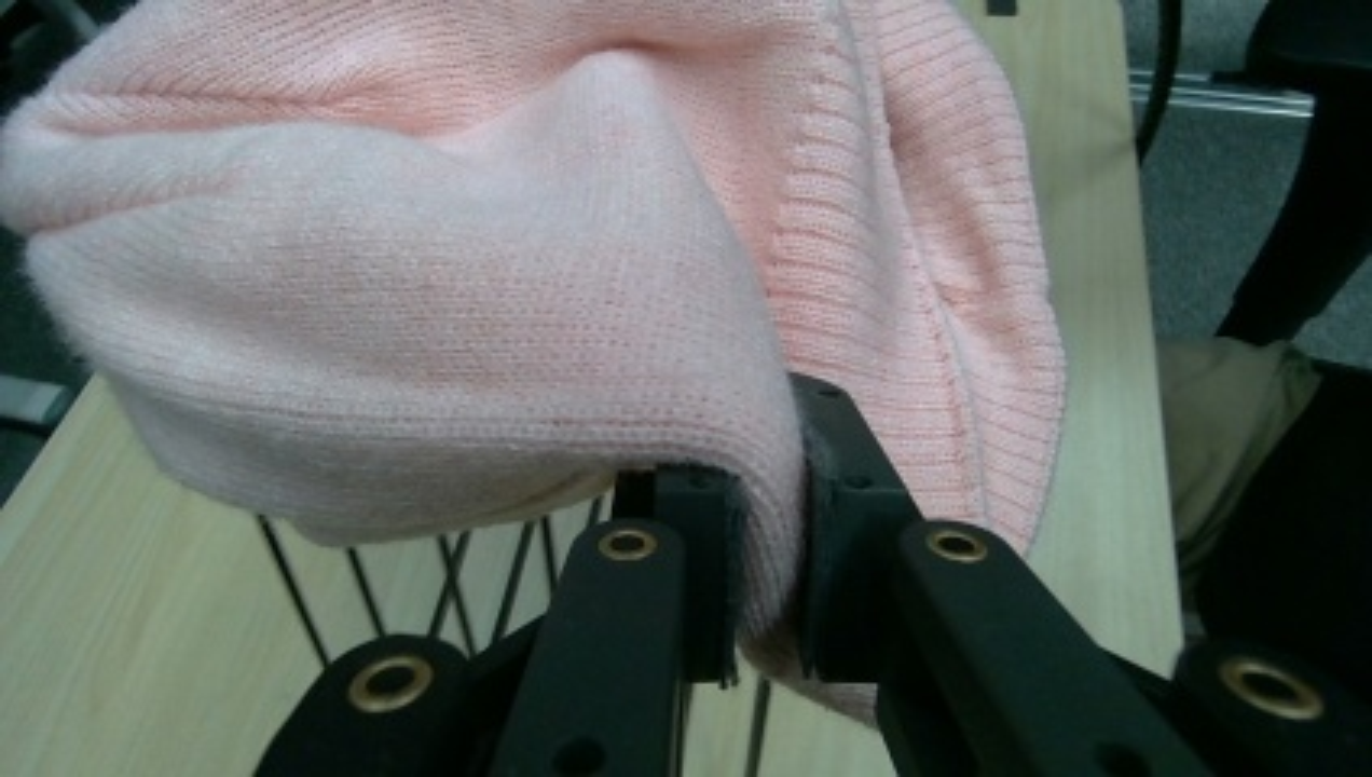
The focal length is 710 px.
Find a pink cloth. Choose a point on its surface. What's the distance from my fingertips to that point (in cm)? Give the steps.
Where the fingertips would meet: at (746, 435), depth: about 11.4 cm
Pink cloth: at (454, 247), depth: about 8.2 cm
Ahead = object depth - fingertip depth = 8.2 - 11.4 = -3.2 cm
Right of the fingertips: about -3.7 cm
Down from the fingertips: about -2.4 cm
Distance = sqrt(ahead^2 + right^2 + down^2) = sqrt((-3.2)^2 + (-3.7)^2 + (-2.4)^2) = 5.4 cm
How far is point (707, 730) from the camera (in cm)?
31.2
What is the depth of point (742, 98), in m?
0.13
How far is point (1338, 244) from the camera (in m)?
0.51
